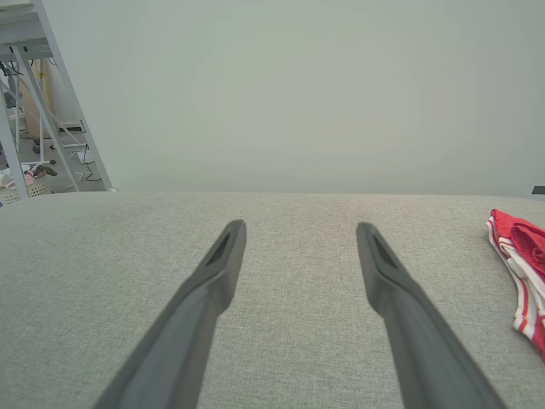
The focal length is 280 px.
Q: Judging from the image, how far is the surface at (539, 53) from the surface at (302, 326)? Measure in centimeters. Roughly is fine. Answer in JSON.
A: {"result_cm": 65}
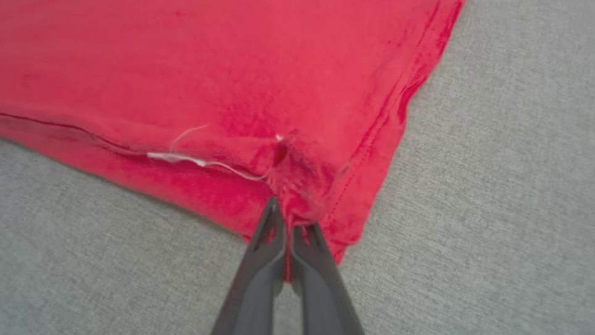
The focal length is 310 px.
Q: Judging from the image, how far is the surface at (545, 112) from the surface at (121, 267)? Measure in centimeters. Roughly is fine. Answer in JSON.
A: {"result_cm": 25}
